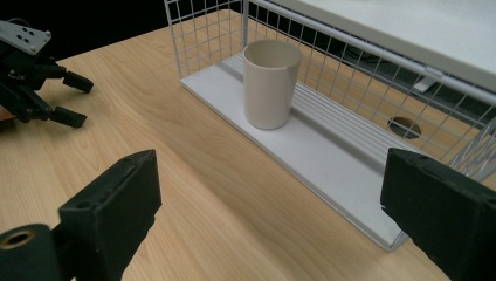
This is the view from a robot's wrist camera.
### Does the white paper cup measure less than 4.1 cm from side to side? Return a boolean.
false

### Report the depth value at the white paper cup.
34.3 cm

### How long do you think the white paper cup is?
11.6 cm

### If I'm looking through this camera, how far away is the white shelf board at (329,146)?
34.3 cm

